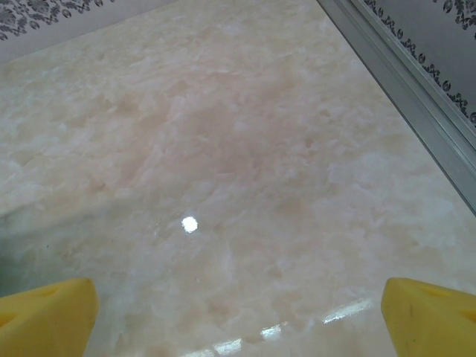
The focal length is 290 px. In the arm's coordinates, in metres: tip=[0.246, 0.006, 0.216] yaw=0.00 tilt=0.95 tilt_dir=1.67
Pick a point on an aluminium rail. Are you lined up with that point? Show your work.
Aluminium rail: pixel (401, 82)
Going straight down, the gripper lands at: (269, 323)
Error right in the picture ≈ 0.196 m
Error up in the picture ≈ 0.292 m
Picture right, in the arm's axes = (cos(yaw), sin(yaw)) = (cos(0.00), sin(0.00)) = (1.000, 0.000)
Picture up, in the arm's axes = (-sin(yaw), cos(yaw)) = (0.000, 1.000)
Move = error right * picture right + error up * picture up = 0.196 * (1.000, 0.000) + 0.292 * (0.000, 1.000) = (0.196, 0.292) m
Goal = tip + move = (0.246, 0.006) + (0.196, 0.292) = (0.442, 0.298) m
Length of the move = sqrt(0.196^2 + 0.292^2) = 0.352 m
Lined up (within 0.02 m)? 0.352 >= 0.02, so no
